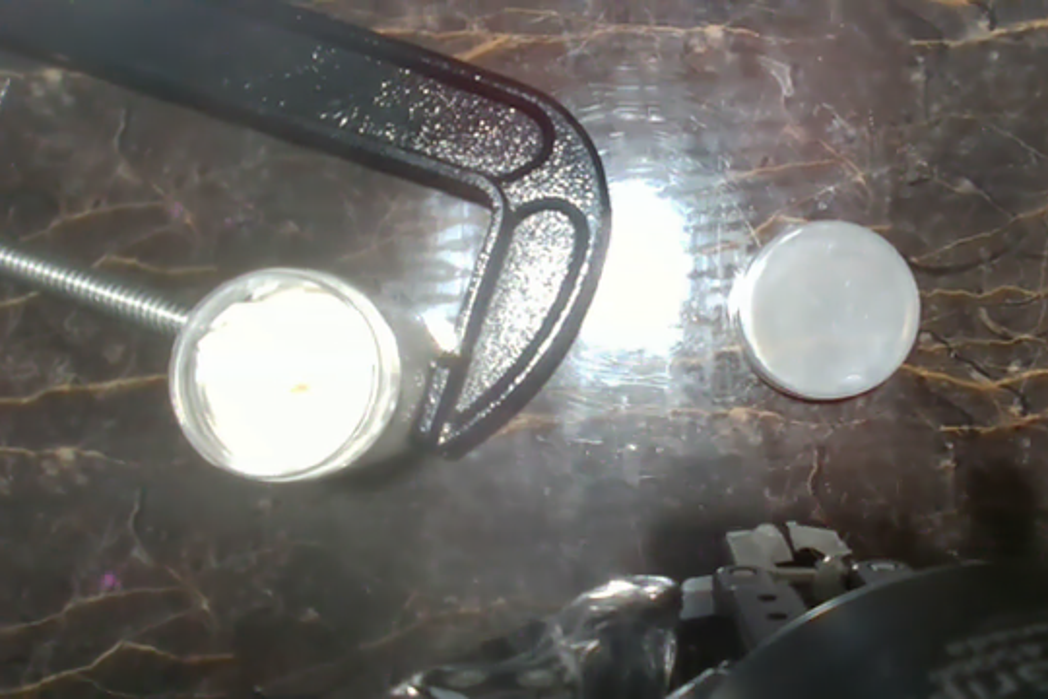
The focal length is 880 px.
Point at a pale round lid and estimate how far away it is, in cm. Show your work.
Position in the image: (825, 292)
Opposite edges: (744, 336), (915, 284)
Size in pixels = √((915 - 744)² + (336 - 284)²) = 179 px
Physical size ≈ 6.3 cm
Depth = focal length × physical size / size in pixels = 880 × 6.3 / 179 = 31.0 cm
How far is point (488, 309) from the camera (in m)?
0.32
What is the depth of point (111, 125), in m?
0.34
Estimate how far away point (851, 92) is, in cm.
33.3
